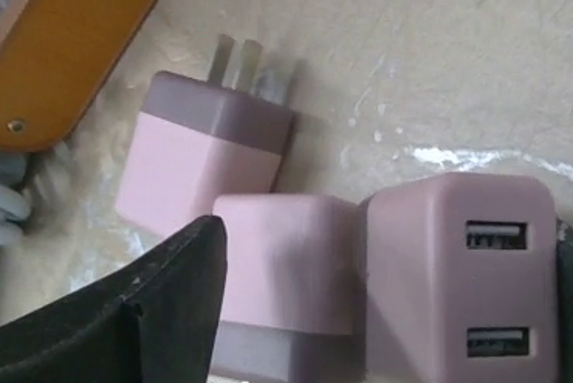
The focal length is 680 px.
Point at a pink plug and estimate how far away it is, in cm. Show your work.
Position in the image: (460, 230)
Edges: (368, 292), (555, 290)
Span in the image = sqrt((555 - 368)^2 + (292 - 290)^2) = 187 px
Real span: about 3.5 cm
Distance from the camera = focal length * real span / span in the image = 680 * 3.5 / 187 = 12.7 cm
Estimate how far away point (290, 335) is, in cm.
14.9
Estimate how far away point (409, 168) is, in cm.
17.6
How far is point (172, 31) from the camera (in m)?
0.241
